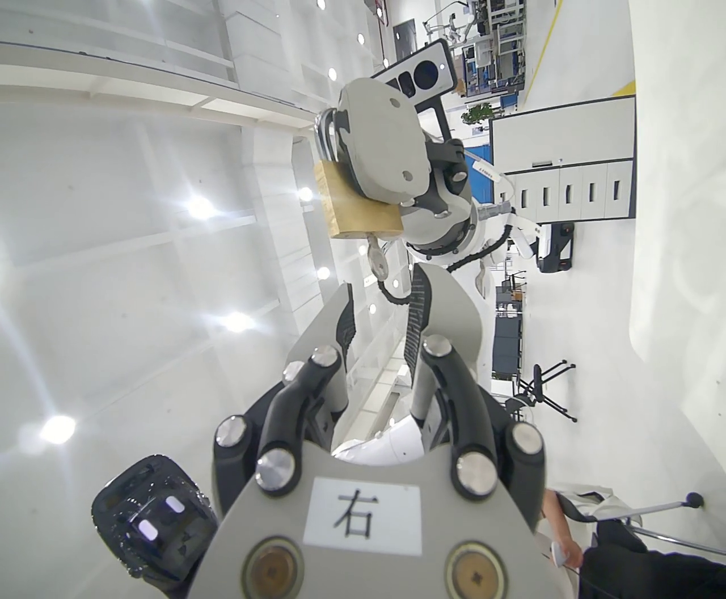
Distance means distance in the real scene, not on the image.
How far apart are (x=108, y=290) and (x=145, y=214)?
81.9 cm

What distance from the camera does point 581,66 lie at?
2.451 meters

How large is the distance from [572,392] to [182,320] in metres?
4.746

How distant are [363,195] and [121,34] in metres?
3.831

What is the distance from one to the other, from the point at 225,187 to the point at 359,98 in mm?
3776

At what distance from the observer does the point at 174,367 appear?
9.027 feet

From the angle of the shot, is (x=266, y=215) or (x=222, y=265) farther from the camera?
(x=266, y=215)

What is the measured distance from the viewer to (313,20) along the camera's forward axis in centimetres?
391.5

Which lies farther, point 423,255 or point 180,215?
point 180,215

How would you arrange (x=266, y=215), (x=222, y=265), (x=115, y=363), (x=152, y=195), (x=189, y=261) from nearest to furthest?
(x=115, y=363)
(x=152, y=195)
(x=189, y=261)
(x=222, y=265)
(x=266, y=215)

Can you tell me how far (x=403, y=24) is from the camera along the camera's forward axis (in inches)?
207.11

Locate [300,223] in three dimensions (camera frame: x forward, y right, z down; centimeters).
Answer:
(419.8, -111.6, -97.3)

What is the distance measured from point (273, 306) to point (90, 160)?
246.7 centimetres

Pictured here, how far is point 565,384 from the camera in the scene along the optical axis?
3.621 m

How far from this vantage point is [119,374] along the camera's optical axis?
7.452ft

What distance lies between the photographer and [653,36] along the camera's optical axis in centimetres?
26.6

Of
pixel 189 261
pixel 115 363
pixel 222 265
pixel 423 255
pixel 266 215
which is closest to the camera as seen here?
pixel 423 255

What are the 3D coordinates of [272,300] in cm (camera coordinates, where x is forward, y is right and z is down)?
(386.7, -144.4, 22.3)

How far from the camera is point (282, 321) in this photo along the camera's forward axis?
398.2cm

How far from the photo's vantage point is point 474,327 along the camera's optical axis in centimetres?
9.2

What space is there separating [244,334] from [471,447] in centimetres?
387.3

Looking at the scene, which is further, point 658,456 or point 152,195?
point 152,195

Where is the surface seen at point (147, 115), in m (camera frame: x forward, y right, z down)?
(2.492, -2.289, -1.706)
